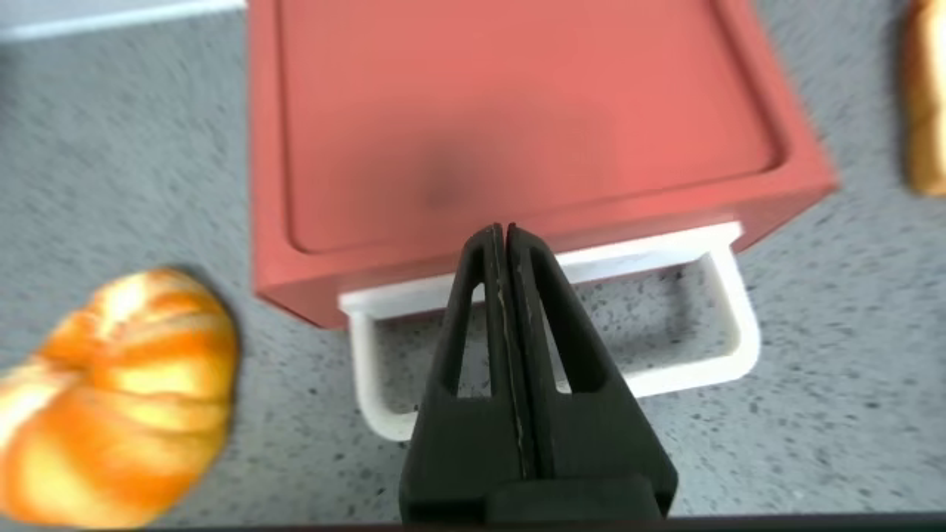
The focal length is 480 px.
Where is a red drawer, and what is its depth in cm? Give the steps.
Pixel: (516, 133)
Endpoints: (252, 164), (832, 164)
Apparent size = 832 - 252 = 580 px
True size ~ 19.6 cm
Depth = focal length * true size / apparent size = 480 * 19.6 / 580 = 16.2 cm
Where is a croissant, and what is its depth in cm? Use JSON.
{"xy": [127, 392], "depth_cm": 17.7}
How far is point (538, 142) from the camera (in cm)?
16.8
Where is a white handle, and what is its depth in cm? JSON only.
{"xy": [733, 319], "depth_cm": 17.5}
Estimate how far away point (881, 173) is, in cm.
23.7
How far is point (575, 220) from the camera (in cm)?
15.4
